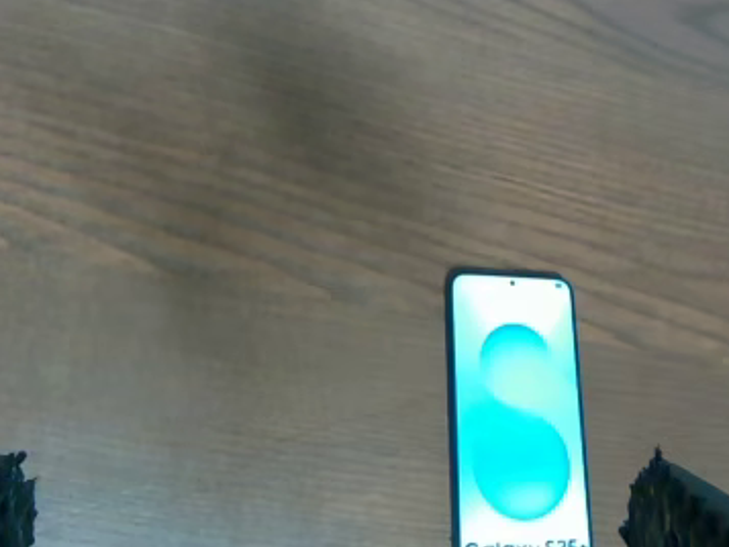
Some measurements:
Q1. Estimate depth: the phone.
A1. About 13.6 in from the camera.

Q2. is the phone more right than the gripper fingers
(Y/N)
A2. Y

